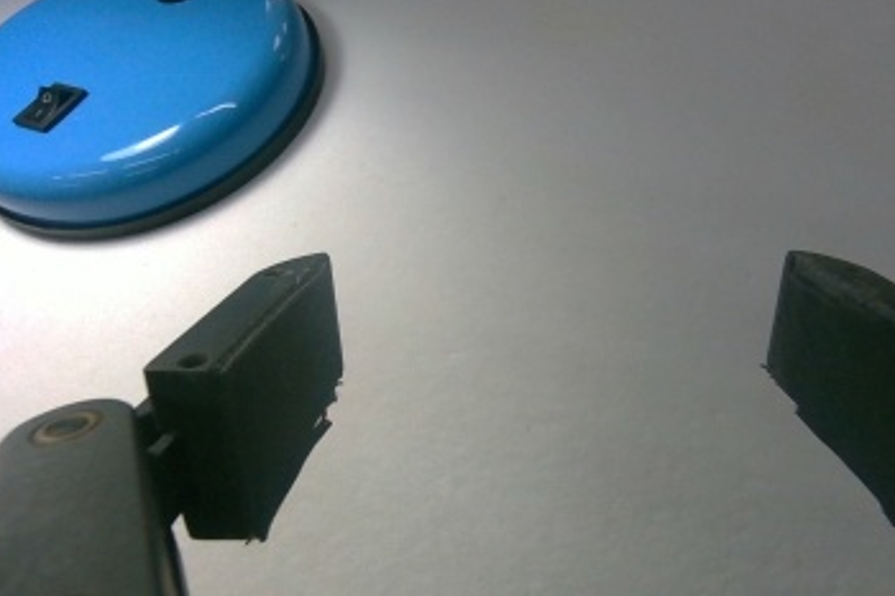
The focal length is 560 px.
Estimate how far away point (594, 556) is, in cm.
13.3
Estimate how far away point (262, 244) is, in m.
0.189
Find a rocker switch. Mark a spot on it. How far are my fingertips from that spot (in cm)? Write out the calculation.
Where the fingertips would meet: pixel (559, 321), depth ~ 11.2 cm
Rocker switch: pixel (47, 106), depth ~ 19.6 cm
Forward = object depth - fingertip depth = 19.6 - 11.2 = 8.4 cm
Right of the fingertips ~ -17.5 cm
Down from the fingertips ~ -7.1 cm
Total distance = sqrt(forward**2 + right**2 + down**2) = sqrt(8.4**2 + (-17.5)**2 + (-7.1)**2) = 20.7 cm
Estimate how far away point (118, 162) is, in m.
0.185
